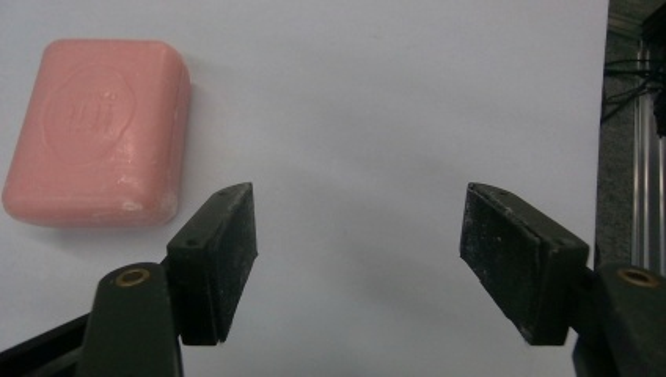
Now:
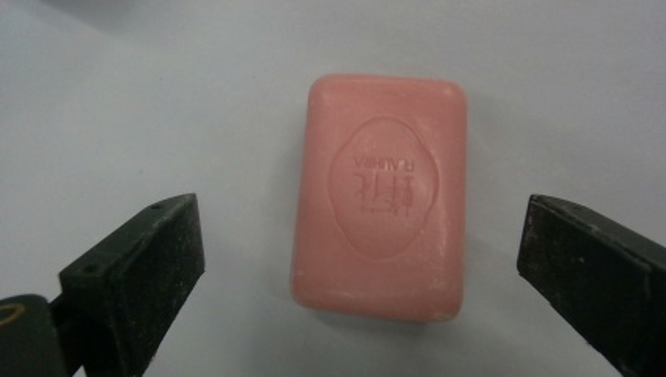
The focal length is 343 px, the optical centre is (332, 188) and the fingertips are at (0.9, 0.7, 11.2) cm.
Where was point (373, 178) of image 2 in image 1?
[81, 106]
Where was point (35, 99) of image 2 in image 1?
out of view
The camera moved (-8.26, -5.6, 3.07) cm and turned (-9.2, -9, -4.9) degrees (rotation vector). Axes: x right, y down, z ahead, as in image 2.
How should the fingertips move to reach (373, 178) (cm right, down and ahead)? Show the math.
Match in image 1: (81, 106)
Lens distortion: small
Without the rotation = (81, 106) rotated by (9.2, 9, 4.9) degrees = (154, 37)
Parallax in x = 154 - 373 = -219 px
Pixels from centre = 154 - 332 = -178 px
Depth = (focal length × move right - pixels from centre × move ahead) / parallax = (343 × (-8.26) - (-178) × 3.07) / (-219) = (-2833.18 - (-546.46)) / (-219) = -2286.72 / (-219) = 10.4 cm
Right of the camera = (x - centre x) × depth / focal length = (373 - 332) × 10.4 / 343 = 1.2 cm
Down from the camera = (y - centre y) × depth / focal length = (178 - 188) × 10.4 / 343 = -0.3 cm
Offset = (right, down, depth) - fingertips = (1.2, -0.3, 10.4) - (0.9, 0.7, 11.2) = (0.3, -1.0, -0.8) cm
Would closing now pinch that exact spot? maybe
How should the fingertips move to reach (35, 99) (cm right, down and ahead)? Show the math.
Match in image 1: out of view, so can't triangulate
Estimated depth ≈ 15.1 cm
Right of the camera = (x - centre x) × depth / focal length = (35 - 332) × 15.1 / 343 = -13.1 cm
Down from the camera = (y - centre y) × depth / focal length = (99 - 188) × 15.1 / 343 = -3.9 cm
Offset = (right, down, depth) - fingertips = (-13.1, -3.9, 15.1) - (0.9, 0.7, 11.2) = (-14.0, -4.6, 3.9) cm
Would closing now pinch that exact spot? no
